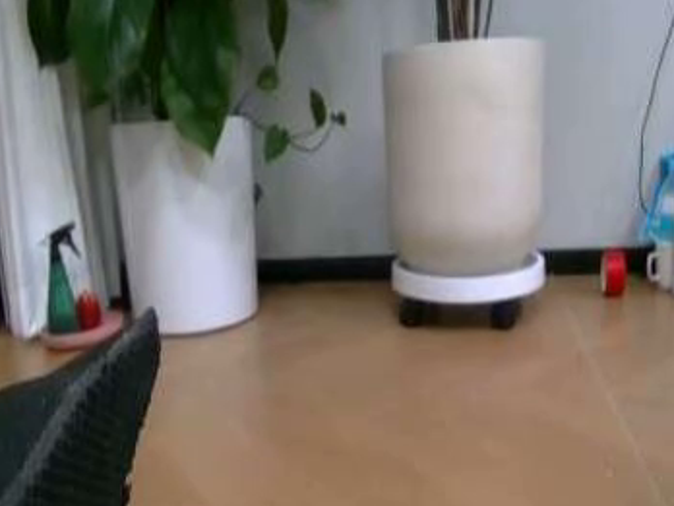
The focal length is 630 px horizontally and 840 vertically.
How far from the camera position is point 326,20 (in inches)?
78.87

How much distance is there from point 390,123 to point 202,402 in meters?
0.680

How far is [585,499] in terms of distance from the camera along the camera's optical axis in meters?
0.819

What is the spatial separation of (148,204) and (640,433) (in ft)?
3.918

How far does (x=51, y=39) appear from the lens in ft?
5.345

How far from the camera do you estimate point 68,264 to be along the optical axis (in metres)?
1.710

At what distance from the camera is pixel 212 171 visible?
1.609 m

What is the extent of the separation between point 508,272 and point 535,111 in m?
0.288

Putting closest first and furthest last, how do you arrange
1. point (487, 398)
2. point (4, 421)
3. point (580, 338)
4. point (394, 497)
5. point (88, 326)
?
1. point (4, 421)
2. point (394, 497)
3. point (487, 398)
4. point (580, 338)
5. point (88, 326)

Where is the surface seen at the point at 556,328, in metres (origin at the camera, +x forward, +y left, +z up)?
(1.479, -0.533, -0.137)

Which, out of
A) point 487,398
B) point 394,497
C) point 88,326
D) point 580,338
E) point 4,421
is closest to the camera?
point 4,421

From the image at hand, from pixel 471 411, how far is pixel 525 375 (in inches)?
7.51

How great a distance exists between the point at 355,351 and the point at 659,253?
895 millimetres

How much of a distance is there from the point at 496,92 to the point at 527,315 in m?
0.445

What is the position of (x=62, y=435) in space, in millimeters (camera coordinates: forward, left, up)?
(85, 37, -19)

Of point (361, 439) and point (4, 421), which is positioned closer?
point (4, 421)

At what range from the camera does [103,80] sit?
1403 millimetres

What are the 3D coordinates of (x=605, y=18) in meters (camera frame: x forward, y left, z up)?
(1.829, -0.784, 0.508)

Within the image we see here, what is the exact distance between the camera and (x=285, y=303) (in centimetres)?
187.6

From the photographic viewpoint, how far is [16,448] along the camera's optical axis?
81 mm

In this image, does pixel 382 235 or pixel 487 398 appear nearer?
pixel 487 398

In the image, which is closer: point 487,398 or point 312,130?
point 487,398

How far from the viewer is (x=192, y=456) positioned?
103.6 cm
